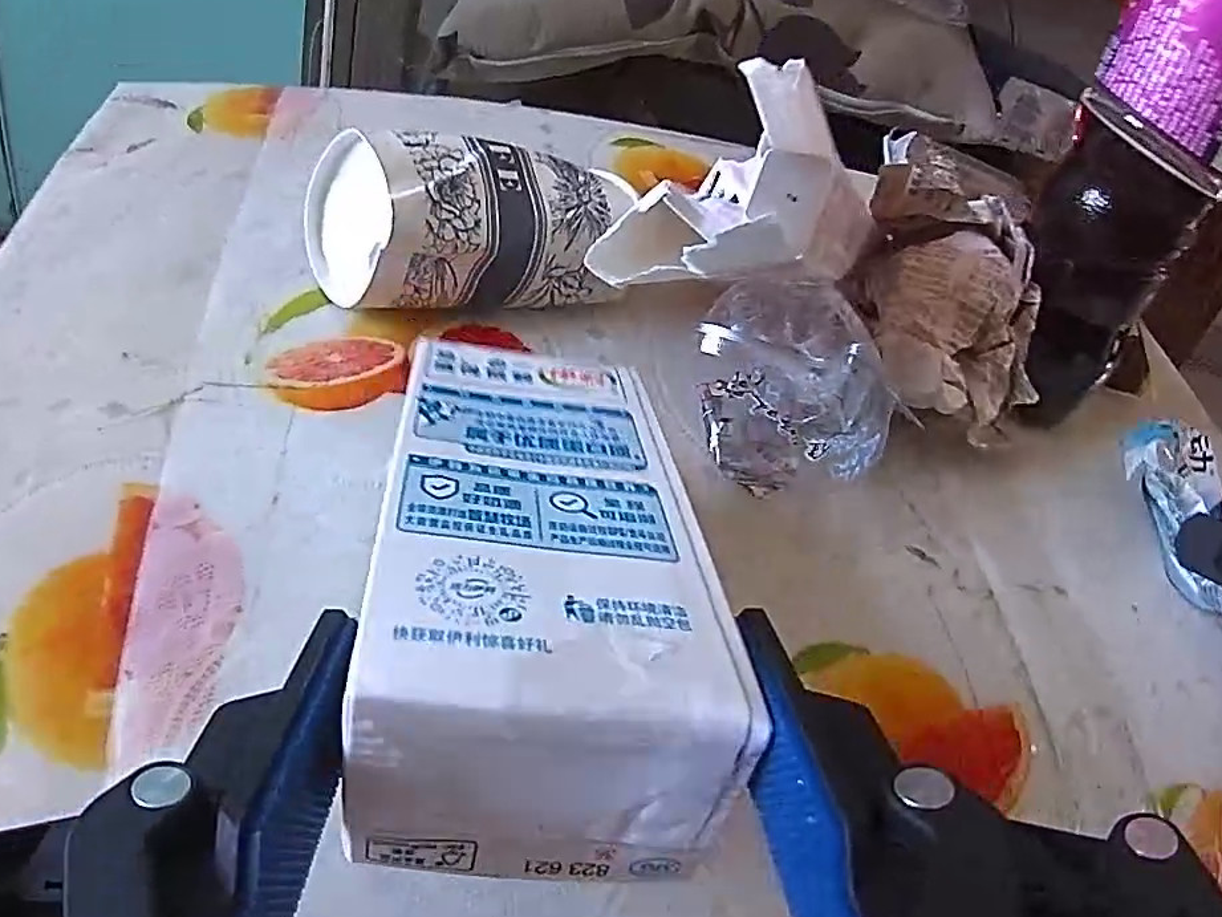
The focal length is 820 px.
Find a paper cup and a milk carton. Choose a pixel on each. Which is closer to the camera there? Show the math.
Paper cup: pixel (413, 220), depth ~ 20.8 cm
Milk carton: pixel (553, 706), depth ~ 8.9 cm
Compare the depths: 8.9 < 20.8
Answer: milk carton
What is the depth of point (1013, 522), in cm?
23.2
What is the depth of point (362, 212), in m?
0.217
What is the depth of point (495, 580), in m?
0.107
